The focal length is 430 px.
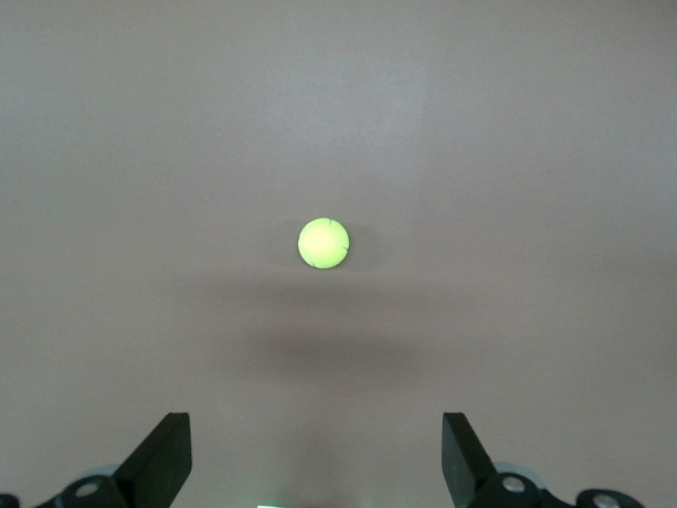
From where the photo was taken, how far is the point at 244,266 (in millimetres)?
603

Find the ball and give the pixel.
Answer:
[325, 242]

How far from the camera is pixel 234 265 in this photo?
60.4 centimetres

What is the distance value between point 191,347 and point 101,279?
160 mm

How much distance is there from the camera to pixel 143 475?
11.5cm

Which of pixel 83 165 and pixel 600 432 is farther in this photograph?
pixel 600 432

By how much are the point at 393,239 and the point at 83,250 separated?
17.20 inches

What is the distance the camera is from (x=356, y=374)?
626 millimetres

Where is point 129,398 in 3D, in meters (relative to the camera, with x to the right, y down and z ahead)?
(-0.313, 0.216, 0.640)

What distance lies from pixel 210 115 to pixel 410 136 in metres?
0.267

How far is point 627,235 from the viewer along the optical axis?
0.582 meters

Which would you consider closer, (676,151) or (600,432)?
(676,151)

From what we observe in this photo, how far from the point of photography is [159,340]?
2.047ft

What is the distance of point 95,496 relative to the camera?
3.97 inches

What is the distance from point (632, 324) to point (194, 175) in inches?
25.66

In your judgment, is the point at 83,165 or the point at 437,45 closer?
the point at 437,45

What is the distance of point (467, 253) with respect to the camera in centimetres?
59.3

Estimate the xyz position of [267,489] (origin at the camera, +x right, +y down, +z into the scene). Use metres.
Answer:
(-0.110, 0.367, 0.660)
